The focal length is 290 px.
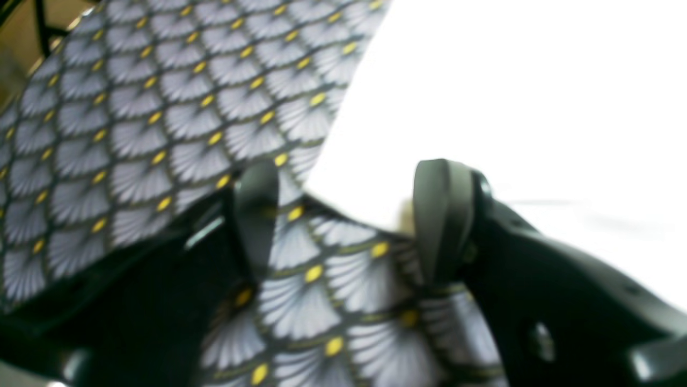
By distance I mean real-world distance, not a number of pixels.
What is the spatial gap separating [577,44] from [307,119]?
14.8 cm

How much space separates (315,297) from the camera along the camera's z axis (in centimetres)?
11.4

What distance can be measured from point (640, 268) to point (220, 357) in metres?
0.161

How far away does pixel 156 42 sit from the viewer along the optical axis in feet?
0.592

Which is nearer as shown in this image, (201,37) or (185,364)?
(185,364)

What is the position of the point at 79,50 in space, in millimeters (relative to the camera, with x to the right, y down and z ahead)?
(-173, -93, 183)

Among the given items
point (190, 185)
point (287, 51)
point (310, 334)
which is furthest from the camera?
point (287, 51)

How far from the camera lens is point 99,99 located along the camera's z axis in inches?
6.45

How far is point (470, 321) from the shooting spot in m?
0.107

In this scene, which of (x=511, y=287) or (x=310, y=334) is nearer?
(x=511, y=287)

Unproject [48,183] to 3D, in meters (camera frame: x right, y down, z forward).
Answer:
(-0.150, -0.007, 0.142)

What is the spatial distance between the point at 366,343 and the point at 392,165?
0.075 meters

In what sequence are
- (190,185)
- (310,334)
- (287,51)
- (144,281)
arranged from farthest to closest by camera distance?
(287,51) → (190,185) → (310,334) → (144,281)

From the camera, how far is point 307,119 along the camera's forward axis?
0.484ft

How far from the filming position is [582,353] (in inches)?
2.08

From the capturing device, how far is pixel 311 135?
0.144 meters

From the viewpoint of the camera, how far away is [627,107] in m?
0.136

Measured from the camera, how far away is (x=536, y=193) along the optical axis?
12.5 cm

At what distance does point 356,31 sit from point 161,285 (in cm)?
16.3

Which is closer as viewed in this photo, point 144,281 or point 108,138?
point 144,281

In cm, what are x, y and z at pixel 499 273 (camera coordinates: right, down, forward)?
(3.8, 2.0, 7.4)

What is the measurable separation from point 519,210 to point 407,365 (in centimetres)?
7.7

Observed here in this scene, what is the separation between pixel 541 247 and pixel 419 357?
6.3 centimetres
